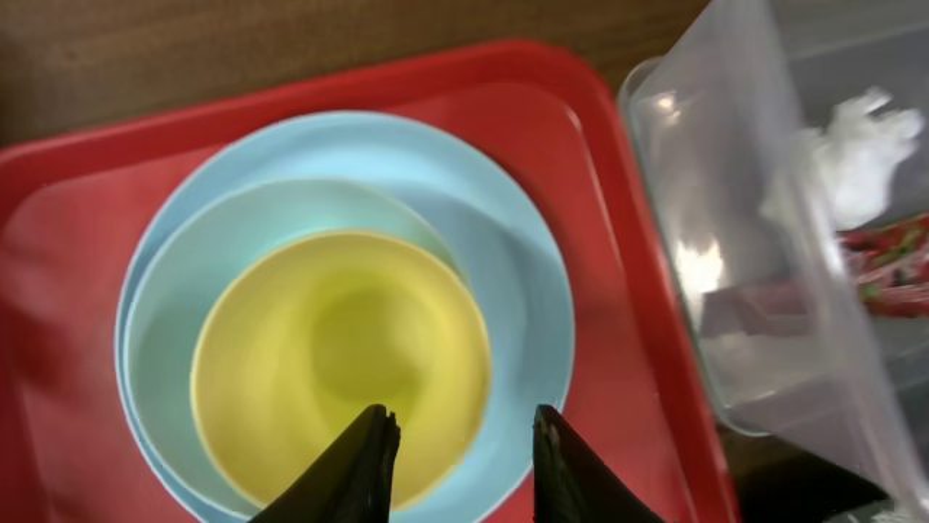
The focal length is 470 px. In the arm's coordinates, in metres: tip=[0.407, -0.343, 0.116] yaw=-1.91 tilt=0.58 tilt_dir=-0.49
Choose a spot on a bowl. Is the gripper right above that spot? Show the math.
Bowl: at (343, 327)
Where the gripper would land: (436, 368)
Error right in the image ≈ -0.039 m
Error up in the image ≈ 0.018 m
Image right, in the arm's axes = (cos(yaw), sin(yaw)) = (cos(-1.91), sin(-1.91)) = (-0.333, -0.943)
Image up, in the arm's axes = (-sin(yaw), cos(yaw)) = (0.943, -0.333)
Move = error right * image right + error up * image up = -0.039 * (-0.333, -0.943) + 0.018 * (0.943, -0.333) = (0.030, 0.031) m
Goal = tip + move = (0.407, -0.343) + (0.030, 0.031) = (0.437, -0.312) m
Length of the move = sqrt(0.030^2 + 0.031^2) = 0.043 m
Lined up (within 0.02 m)? 0.043 >= 0.02, so no
